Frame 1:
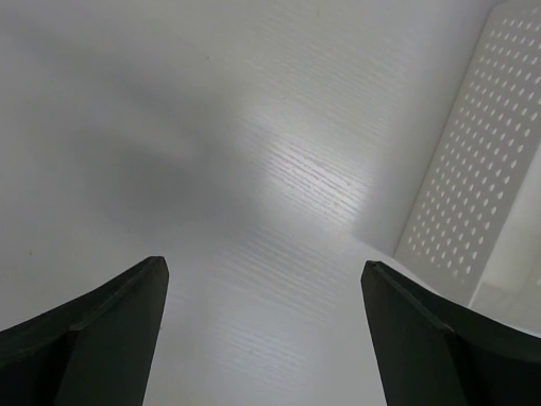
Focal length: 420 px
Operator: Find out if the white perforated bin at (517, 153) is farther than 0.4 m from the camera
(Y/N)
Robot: N.
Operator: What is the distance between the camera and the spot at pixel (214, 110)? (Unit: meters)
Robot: Approximately 0.290 m.
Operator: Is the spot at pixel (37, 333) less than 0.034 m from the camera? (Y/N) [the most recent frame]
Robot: N.
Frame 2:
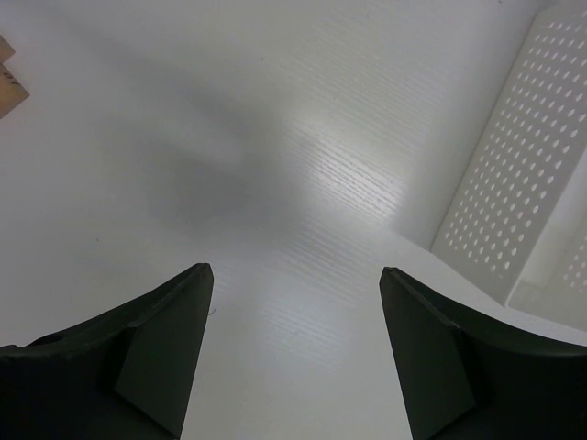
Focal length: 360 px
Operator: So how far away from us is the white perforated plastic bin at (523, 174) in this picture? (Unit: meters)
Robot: Approximately 0.227 m.
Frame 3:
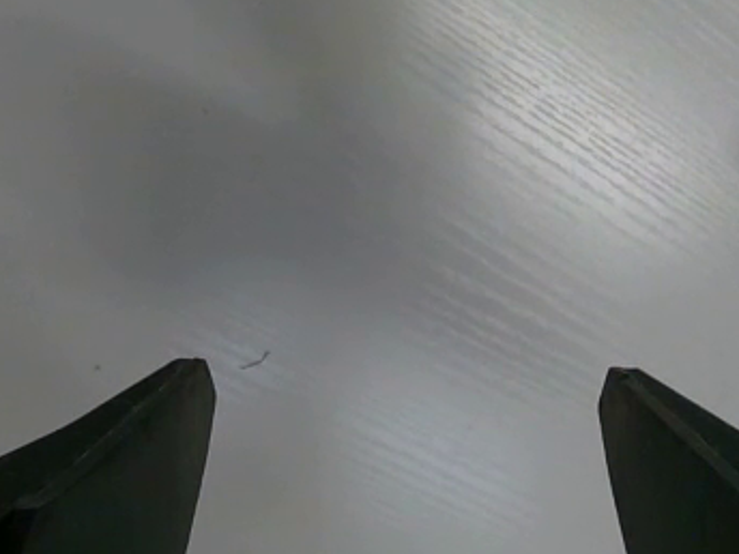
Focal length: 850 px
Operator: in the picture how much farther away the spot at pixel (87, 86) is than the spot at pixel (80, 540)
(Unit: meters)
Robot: Approximately 0.153 m.
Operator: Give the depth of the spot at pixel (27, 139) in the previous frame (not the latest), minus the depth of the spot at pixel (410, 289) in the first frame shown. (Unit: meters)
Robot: 0.143 m.
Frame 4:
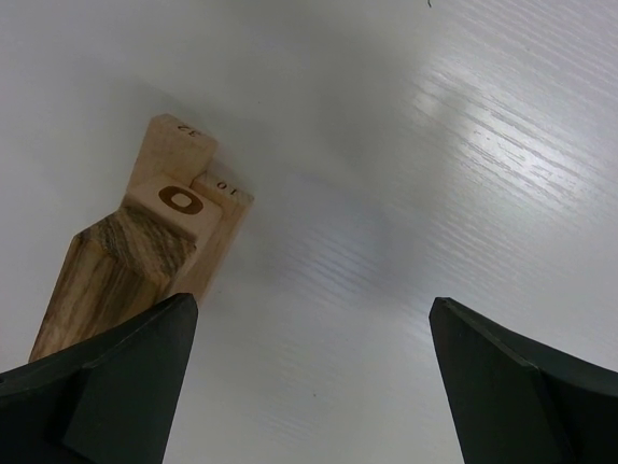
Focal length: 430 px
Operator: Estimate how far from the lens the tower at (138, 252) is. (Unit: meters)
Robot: Approximately 0.133 m.
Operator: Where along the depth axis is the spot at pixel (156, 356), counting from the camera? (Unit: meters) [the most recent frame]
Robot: Approximately 0.113 m.
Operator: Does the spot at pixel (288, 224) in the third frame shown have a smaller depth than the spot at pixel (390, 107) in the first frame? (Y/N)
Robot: Y.
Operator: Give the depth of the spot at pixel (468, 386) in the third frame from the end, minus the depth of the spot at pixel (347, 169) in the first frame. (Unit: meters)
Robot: -0.235 m.
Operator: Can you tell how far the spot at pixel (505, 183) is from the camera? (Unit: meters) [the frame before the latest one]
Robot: Approximately 0.257 m.
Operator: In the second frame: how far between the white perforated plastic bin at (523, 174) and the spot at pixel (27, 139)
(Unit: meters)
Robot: Approximately 0.338 m.
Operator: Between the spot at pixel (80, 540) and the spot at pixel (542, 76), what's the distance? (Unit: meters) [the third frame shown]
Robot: Approximately 0.194 m.
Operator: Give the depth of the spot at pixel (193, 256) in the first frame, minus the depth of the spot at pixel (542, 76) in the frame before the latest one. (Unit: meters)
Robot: 0.058 m.
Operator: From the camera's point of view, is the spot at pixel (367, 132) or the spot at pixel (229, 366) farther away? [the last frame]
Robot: The spot at pixel (229, 366).
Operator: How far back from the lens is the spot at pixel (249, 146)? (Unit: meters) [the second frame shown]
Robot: Approximately 0.269 m.
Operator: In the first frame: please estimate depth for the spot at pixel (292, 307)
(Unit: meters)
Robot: Approximately 0.322 m.
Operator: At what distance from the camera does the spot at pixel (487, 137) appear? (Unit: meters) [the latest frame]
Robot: Approximately 0.166 m.
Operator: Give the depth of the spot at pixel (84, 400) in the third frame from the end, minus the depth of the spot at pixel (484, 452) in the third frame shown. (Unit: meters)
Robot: -0.222 m.
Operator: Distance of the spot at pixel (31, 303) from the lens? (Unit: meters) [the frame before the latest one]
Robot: Approximately 0.269 m.
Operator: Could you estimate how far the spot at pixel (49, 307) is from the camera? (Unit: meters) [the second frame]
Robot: Approximately 0.285 m.
